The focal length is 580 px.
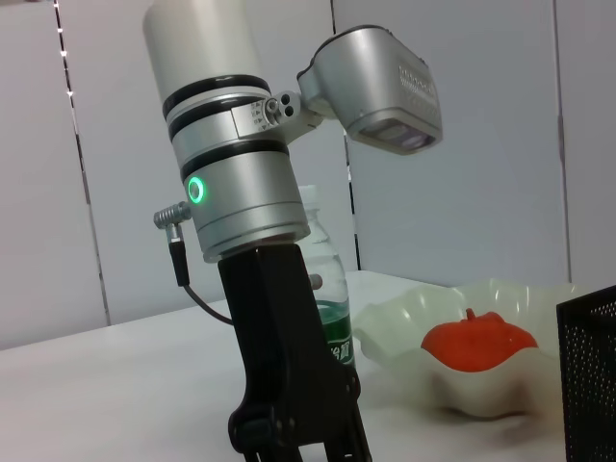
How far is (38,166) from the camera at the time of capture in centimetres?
77.6

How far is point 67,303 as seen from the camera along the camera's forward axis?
0.803 metres

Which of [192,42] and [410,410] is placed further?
[410,410]

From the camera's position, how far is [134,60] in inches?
32.28

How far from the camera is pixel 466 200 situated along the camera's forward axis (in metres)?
0.752

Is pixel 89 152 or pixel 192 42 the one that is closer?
pixel 192 42

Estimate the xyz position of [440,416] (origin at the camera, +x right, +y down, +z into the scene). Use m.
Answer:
(0.091, 0.134, 0.427)

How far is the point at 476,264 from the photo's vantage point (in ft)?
2.471

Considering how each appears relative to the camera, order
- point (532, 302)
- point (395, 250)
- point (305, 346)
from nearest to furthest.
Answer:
1. point (305, 346)
2. point (532, 302)
3. point (395, 250)

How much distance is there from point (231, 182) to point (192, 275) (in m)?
0.633

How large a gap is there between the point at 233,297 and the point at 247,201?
0.045 meters

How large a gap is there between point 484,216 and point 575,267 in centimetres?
13.3

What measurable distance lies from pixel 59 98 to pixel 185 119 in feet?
1.952

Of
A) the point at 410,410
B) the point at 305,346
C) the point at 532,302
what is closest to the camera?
the point at 305,346

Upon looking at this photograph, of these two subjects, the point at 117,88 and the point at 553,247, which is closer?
the point at 553,247

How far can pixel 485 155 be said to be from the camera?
28.16 inches

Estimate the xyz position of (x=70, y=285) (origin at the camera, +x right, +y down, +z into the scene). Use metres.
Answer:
(-0.334, 0.072, 0.804)

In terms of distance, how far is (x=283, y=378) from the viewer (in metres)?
0.254

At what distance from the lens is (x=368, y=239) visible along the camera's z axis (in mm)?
959

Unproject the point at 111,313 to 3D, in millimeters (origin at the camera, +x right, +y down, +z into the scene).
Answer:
(-288, 114, 831)

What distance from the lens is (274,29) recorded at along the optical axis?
0.905 m

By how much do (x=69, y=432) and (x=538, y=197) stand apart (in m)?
0.523

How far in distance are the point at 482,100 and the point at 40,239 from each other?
0.597 m
